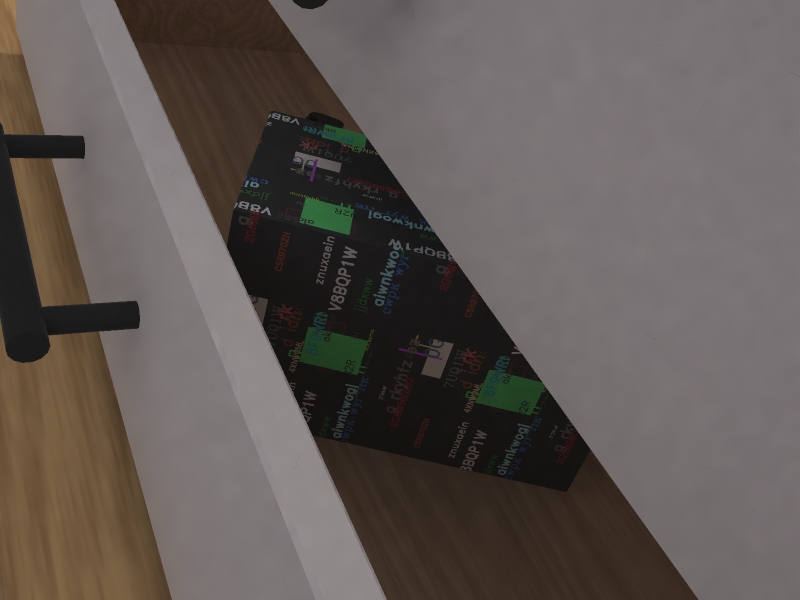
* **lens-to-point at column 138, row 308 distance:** 26cm
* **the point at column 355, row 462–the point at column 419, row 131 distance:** 12cm
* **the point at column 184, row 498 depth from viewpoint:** 23cm
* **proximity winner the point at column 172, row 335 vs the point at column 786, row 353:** the point at column 786, row 353
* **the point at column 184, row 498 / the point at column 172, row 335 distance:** 4cm
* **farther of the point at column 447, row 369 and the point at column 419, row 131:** the point at column 447, row 369
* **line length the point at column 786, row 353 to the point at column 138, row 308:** 18cm
